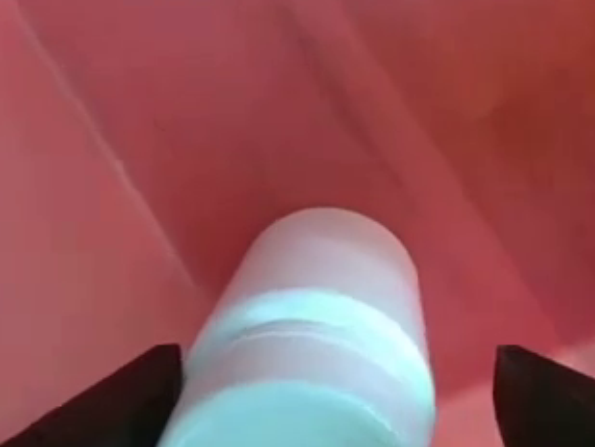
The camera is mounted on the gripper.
- distance from camera to the white pill bottle at x=307, y=403, in m? Digits only.
= 0.074
- If you measured straight from the point at x=170, y=365 to the point at x=411, y=361 with a ruler, what would you get, in m? Digits only.
= 0.037
- Tell me the distance from the viewpoint to the point at x=170, y=365. In m, please. Digits only.
= 0.096
- Find the depth of the point at x=180, y=326. In m, please. Digits only.
= 0.146
